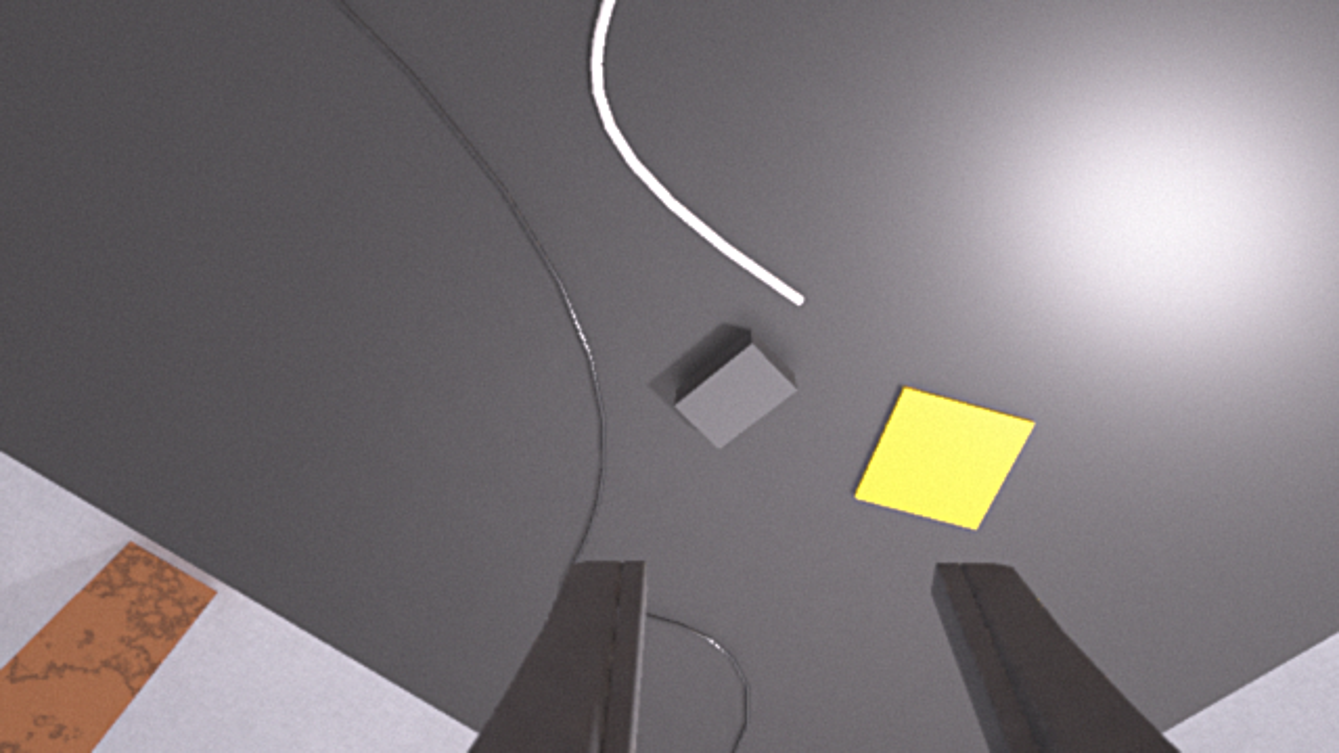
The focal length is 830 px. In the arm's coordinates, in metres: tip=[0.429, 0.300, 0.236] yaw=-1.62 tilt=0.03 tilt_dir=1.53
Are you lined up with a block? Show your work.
Block: pixel (735, 390)
Spot straight below the gripper: (739, 110)
Error right in the picture ≈ 0.002 m
Error up in the picture ≈ -0.126 m
Picture right, in the arm's axes = (cos(yaw), sin(yaw)) = (cos(-1.62), sin(-1.62)) = (-0.049, -0.999)
Picture up, in the arm's axes = (-sin(yaw), cos(yaw)) = (0.999, -0.049)
Move = error right × picture right + error up × picture up = 0.002 × (-0.049, -0.999) + (-0.126) × (0.999, -0.049) = (-0.126, 0.004) m
New position = tip + move = (0.429, 0.300) + (-0.126, 0.004) = (0.303, 0.304) m
Length of the move = √((-0.126)² + 0.004²) = 0.126 m
Lined up (within 0.02 m)? 0.126 ≥ 0.02, so no
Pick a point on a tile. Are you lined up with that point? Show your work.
Tile: pixel (942, 457)
Spot straight below the gripper: (739, 110)
Error right in the picture ≈ 0.107 m
Error up in the picture ≈ -0.169 m
Picture right, in the arm's axes = (cos(yaw), sin(yaw)) = (cos(-1.62), sin(-1.62)) = (-0.049, -0.999)
Picture up, in the arm's axes = (-sin(yaw), cos(yaw)) = (0.999, -0.049)
Move = error right × picture right + error up × picture up = 0.107 × (-0.049, -0.999) + (-0.169) × (0.999, -0.049) = (-0.174, -0.099) m
New position = tip + move = (0.429, 0.300) + (-0.174, -0.099) = (0.255, 0.201) m
Length of the move = √((-0.174)² + (-0.099)²) = 0.200 m
Lined up (within 0.02 m)? 0.200 ≥ 0.02, so no
